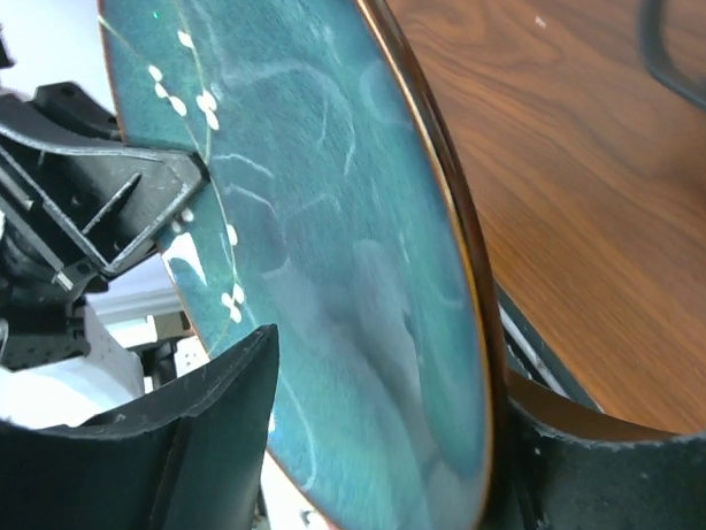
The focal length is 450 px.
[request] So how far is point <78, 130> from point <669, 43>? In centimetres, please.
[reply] 30.5 cm
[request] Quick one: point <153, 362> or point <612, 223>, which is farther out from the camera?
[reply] Point <153, 362>
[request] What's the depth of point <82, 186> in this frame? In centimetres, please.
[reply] 22.9 cm
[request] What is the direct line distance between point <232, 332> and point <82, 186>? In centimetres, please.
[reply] 10.6 cm
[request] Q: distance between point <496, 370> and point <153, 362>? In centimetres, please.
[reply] 55.4 cm
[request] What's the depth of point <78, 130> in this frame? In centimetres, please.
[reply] 23.4 cm
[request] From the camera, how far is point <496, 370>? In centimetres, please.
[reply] 8.4 cm
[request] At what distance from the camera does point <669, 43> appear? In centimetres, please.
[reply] 22.6 cm
